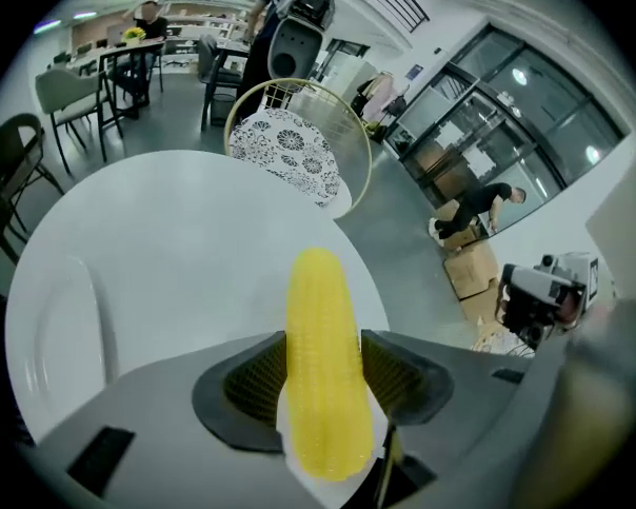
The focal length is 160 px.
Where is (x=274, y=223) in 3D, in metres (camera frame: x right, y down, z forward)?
(-0.054, -0.037, 0.190)

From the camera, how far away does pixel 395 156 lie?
10.561 feet

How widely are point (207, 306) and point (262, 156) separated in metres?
0.48

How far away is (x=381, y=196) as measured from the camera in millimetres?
1968

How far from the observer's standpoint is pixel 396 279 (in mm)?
1413

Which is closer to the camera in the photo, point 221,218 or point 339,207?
point 221,218

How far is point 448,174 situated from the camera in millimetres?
2569

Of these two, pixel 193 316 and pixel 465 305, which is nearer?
pixel 193 316

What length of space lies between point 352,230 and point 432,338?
138.0cm

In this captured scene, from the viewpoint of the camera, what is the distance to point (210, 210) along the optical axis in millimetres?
159

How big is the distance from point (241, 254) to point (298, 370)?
12.0 centimetres

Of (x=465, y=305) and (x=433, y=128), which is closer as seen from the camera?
(x=465, y=305)

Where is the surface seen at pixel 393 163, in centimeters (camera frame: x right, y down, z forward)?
(157.0, -191.0, 287.3)

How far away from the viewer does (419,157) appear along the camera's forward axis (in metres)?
2.87

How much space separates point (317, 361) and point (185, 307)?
118 millimetres

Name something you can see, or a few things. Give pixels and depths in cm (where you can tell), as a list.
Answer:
- plate (57, 334)
- yellow corn cob (321, 355): 10.4 cm

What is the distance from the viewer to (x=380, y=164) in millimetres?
2501

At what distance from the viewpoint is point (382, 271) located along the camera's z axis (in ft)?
4.54
